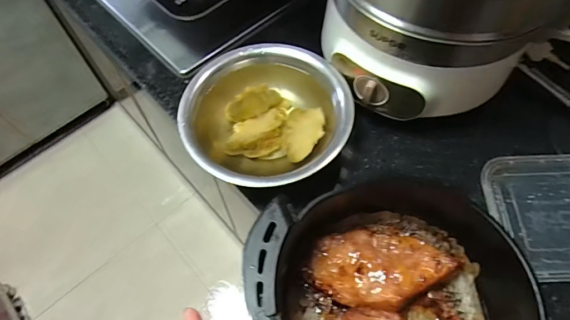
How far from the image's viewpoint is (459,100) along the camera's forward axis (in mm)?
514

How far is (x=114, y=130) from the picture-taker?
147.0cm

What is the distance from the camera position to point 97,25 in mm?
660

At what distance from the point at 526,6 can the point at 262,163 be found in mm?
362

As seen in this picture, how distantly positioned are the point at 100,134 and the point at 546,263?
145.9 cm

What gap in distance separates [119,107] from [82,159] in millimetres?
249

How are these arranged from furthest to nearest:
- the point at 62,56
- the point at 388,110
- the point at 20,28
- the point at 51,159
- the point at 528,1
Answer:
1. the point at 51,159
2. the point at 62,56
3. the point at 20,28
4. the point at 388,110
5. the point at 528,1

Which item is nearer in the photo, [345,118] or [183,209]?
[345,118]

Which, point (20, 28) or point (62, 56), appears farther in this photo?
point (62, 56)

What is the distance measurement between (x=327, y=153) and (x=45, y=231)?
4.049 ft

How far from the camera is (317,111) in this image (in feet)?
1.748

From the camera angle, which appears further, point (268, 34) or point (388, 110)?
point (268, 34)

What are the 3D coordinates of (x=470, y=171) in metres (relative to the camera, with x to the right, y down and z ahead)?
(0.252, 0.016, 0.525)

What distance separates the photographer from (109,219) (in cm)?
133.2

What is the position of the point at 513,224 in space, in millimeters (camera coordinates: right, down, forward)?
(287, 81, 486)

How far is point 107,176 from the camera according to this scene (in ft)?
4.616

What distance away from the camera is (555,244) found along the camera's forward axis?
1.560 feet

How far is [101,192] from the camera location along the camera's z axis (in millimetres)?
1388

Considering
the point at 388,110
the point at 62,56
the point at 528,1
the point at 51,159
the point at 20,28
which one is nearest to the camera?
the point at 528,1

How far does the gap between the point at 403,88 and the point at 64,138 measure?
1402 millimetres

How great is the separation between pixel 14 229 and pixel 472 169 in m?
1.448

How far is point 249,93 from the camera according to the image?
0.553 m

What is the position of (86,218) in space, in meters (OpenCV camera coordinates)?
(-0.701, 0.207, 1.332)
